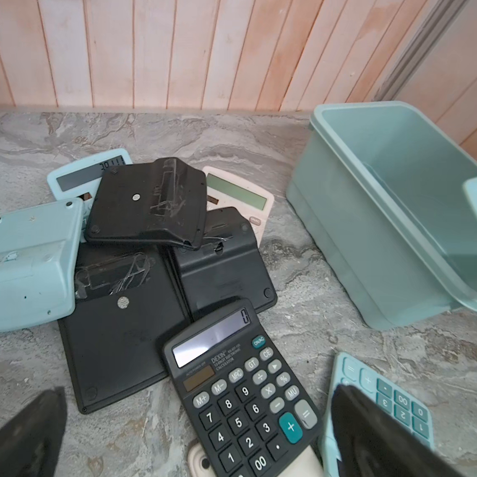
In this photo, is the black calculator on the left or the right side of the gripper? -> right
what vertical direction in the picture gets the gripper away from the black calculator, down or up? -> up
